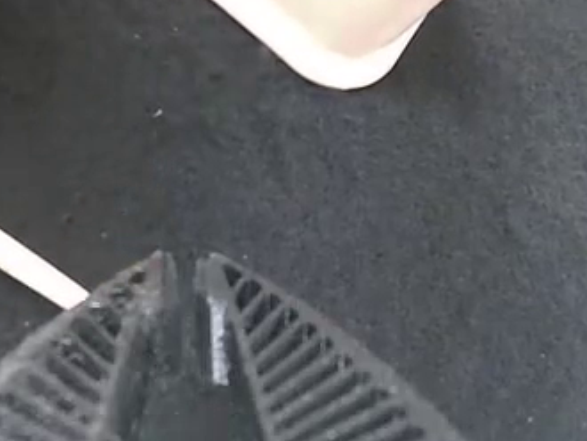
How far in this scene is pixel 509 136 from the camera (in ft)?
0.680

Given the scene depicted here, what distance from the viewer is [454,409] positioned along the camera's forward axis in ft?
0.585

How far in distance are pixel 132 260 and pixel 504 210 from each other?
0.093 m

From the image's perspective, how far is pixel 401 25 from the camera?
18.2 cm

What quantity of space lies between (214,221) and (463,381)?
65 mm

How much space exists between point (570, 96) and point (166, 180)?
116 millimetres

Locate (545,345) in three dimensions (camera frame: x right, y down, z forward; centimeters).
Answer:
(5.8, 2.9, 19.2)

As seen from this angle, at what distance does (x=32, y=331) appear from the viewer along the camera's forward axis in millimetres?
149

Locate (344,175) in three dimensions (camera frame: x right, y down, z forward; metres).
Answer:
(0.012, -0.010, 0.184)

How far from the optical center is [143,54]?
0.569 ft

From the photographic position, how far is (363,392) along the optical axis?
0.103 metres

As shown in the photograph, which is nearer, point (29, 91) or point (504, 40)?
point (29, 91)

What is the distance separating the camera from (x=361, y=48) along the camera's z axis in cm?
19.0

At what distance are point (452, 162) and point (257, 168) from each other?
0.168 ft

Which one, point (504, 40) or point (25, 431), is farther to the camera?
point (504, 40)

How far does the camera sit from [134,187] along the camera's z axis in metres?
0.164

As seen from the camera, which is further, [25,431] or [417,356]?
[417,356]

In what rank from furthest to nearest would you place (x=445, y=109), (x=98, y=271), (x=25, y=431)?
1. (x=445, y=109)
2. (x=98, y=271)
3. (x=25, y=431)

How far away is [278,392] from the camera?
0.344ft

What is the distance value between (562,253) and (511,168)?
0.024 metres

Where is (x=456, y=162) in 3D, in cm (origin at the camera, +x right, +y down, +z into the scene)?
(3.9, -1.4, 19.8)

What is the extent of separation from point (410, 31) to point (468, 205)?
4.7 centimetres

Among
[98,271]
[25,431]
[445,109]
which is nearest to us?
[25,431]
